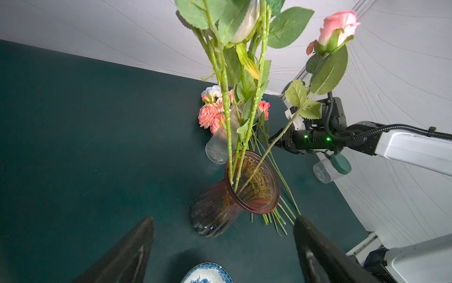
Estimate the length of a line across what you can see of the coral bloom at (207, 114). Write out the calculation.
Physical size ≈ 7.5 cm
Opposite edges: (200, 126), (213, 105)
Size in the image = √((213 - 200)² + (126 - 105)²) = 25 px
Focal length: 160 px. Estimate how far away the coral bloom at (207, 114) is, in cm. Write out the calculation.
Distance = focal length × physical size / size in the image = 160 × 7.5 / 25 = 48.0 cm
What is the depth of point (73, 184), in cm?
31.6
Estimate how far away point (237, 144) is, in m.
0.220
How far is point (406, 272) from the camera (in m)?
0.339
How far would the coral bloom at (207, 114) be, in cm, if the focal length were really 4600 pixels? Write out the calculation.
Distance = focal length × physical size / size in the image = 4600 × 7.5 / 25 = 1380.0 cm
